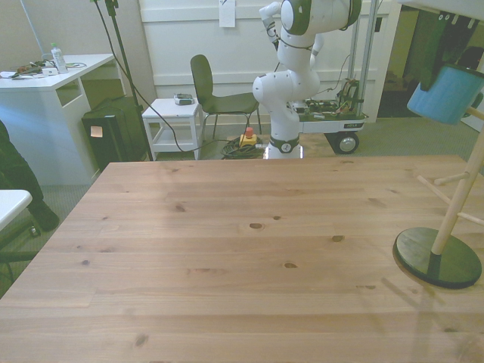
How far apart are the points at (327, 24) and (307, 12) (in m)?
0.074
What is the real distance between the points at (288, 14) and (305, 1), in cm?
5.1
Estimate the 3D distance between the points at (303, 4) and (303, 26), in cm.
4.8
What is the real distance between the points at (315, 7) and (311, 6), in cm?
1.1
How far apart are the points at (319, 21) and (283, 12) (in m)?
0.096
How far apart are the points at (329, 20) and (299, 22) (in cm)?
8.1
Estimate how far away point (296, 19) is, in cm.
74.0
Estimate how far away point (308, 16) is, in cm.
73.6
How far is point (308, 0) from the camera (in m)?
0.716
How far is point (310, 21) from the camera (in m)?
0.748
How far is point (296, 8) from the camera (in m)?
0.728
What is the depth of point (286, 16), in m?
0.754
